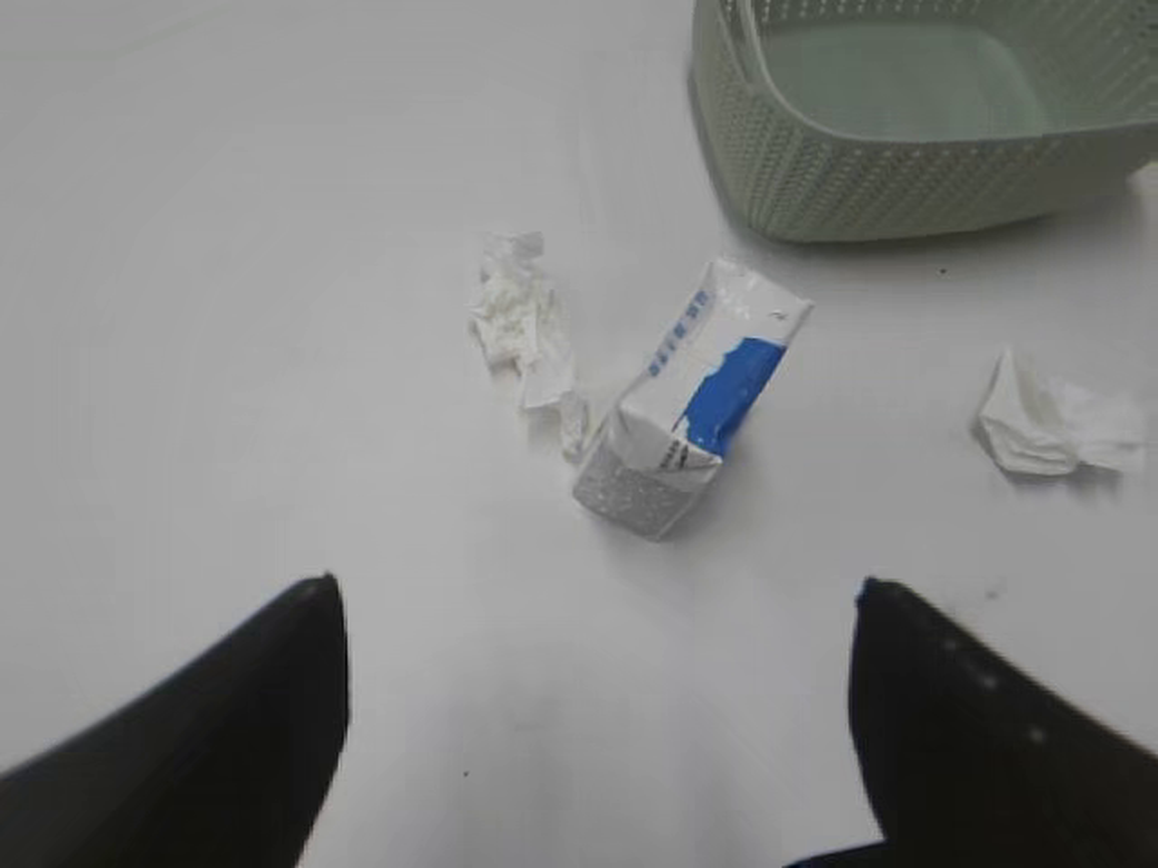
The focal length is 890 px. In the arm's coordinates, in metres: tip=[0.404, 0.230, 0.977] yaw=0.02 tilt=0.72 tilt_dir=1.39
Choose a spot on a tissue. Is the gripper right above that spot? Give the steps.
Tissue: at (1046, 425)
Spot straight below the gripper: (486, 695)
Gap right in the image ≈ 0.225 m
Gap up in the image ≈ 0.111 m
Image right, in the arm's axes = (cos(yaw), sin(yaw)) = (cos(0.02), sin(0.02)) = (1.000, 0.020)
Image up, in the arm's axes = (-sin(yaw), cos(yaw)) = (-0.020, 1.000)
Move = gap right × image right + gap up × image up = 0.225 × (1.000, 0.020) + 0.111 × (-0.020, 1.000) = (0.223, 0.116) m
New position = tip + move = (0.404, 0.230) + (0.223, 0.116) = (0.627, 0.346) m
Length of the move = √(0.223² + 0.116²) = 0.251 m
Lined up (within 0.02 m)? 0.251 ≥ 0.02, so no
